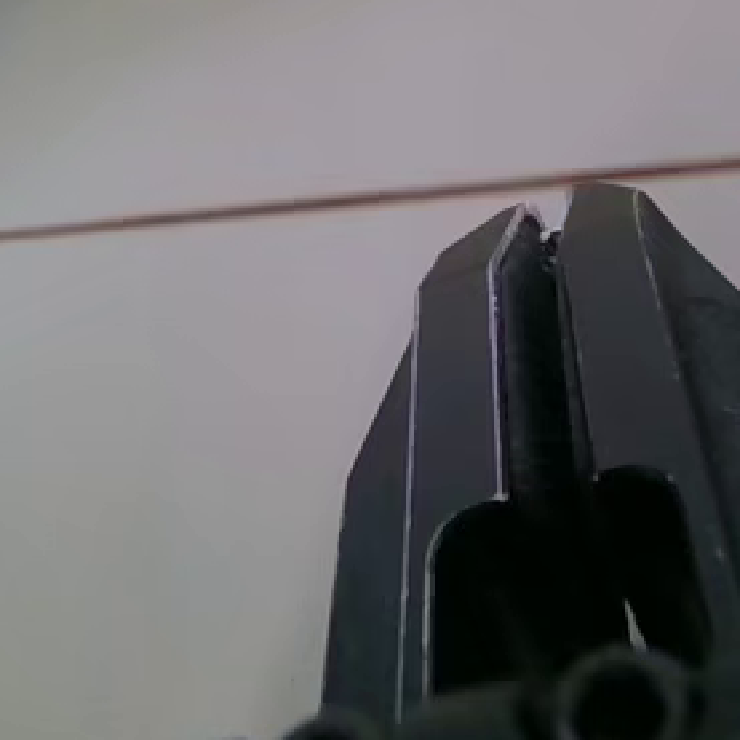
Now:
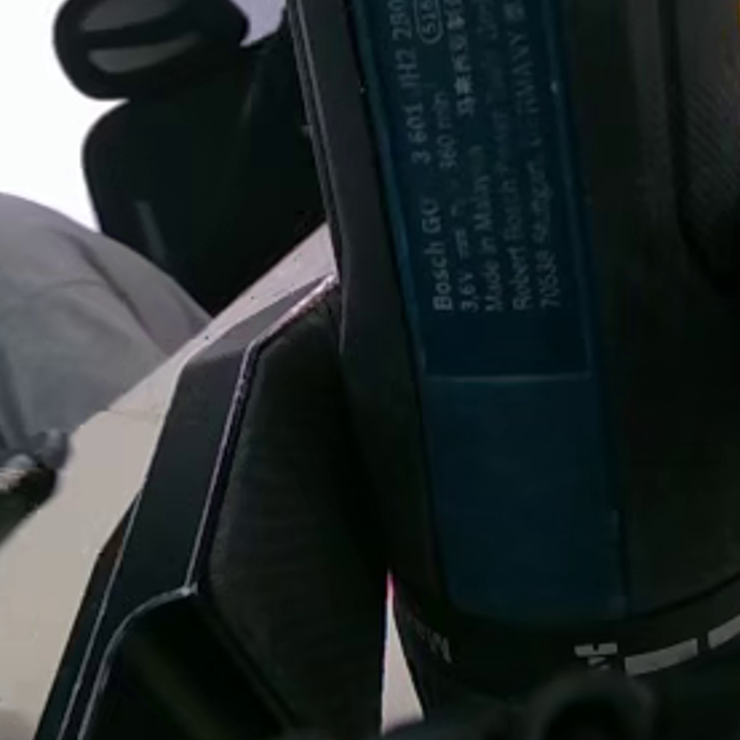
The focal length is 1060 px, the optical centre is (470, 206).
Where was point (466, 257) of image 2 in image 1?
moved
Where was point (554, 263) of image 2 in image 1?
moved
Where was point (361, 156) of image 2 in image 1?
moved
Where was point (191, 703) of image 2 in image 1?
on the gripper
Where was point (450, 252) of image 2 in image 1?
moved
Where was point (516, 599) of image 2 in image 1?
moved
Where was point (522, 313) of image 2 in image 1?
moved
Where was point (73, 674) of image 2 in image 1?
on the gripper
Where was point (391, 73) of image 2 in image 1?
moved
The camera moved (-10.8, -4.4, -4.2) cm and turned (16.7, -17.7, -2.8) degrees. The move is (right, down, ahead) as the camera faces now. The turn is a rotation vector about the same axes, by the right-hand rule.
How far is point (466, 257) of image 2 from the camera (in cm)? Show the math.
In image 1: it moved, so can't triangulate
Depth by eye ~ 7.0 cm
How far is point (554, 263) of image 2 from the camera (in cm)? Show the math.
In image 1: it moved, so can't triangulate
Depth by eye ~ 7.0 cm
